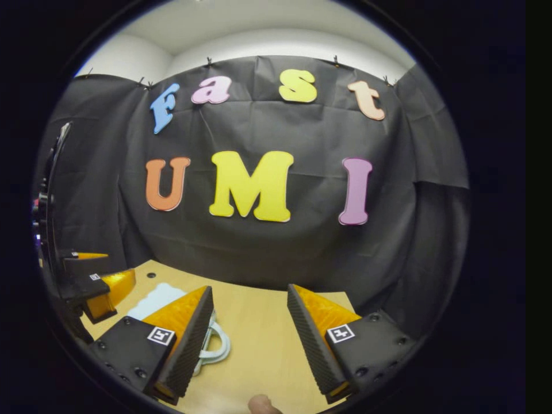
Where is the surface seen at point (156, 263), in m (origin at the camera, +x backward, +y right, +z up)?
(-0.891, -0.727, -0.398)

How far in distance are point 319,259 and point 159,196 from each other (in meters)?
0.924

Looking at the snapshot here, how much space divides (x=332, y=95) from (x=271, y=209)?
2.424 feet

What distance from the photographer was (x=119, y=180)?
936mm

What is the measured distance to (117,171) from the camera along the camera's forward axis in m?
0.916

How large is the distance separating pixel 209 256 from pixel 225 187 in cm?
39.1

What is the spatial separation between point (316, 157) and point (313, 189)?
0.515 ft

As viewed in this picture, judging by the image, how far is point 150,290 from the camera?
23.11 inches

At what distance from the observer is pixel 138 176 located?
0.899m

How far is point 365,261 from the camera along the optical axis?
775mm

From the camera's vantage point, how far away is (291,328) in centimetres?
51.6

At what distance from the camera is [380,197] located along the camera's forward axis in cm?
75.7

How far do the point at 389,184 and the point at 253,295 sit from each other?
872mm

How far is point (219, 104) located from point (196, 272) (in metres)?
1.033

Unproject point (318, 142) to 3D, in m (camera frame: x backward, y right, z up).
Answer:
(-0.742, 0.194, 0.319)

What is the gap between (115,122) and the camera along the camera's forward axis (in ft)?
2.588

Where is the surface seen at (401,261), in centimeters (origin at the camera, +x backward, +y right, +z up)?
(-77.2, 69.9, -32.2)

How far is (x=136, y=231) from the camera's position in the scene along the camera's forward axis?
92.7 centimetres
